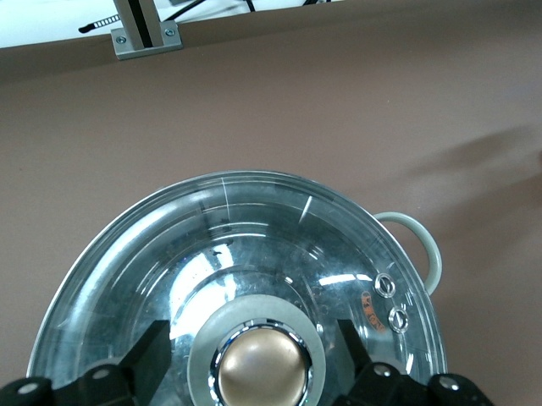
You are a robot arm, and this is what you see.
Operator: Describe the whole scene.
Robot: A round pot with a clear glass lid sits on a plain brown surface, with a light-coloured loop handle showing at its right side. Black gripper fingers reach in from the bottom edge on either side of the lid's round centre. At the top, a metal post is fixed near the edge of the surface, with some cables and a bright white area beyond it.
Operator: What is the depth value of pixel column 382, row 293?
Robot: Approximately 195 mm.
Operator: How far back from the lens is the knob at column 263, row 372?
Robot: 140 mm, roughly.
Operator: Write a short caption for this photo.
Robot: Gripper over a glass-lidded pot
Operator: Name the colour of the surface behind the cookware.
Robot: The surface is a plain brown.
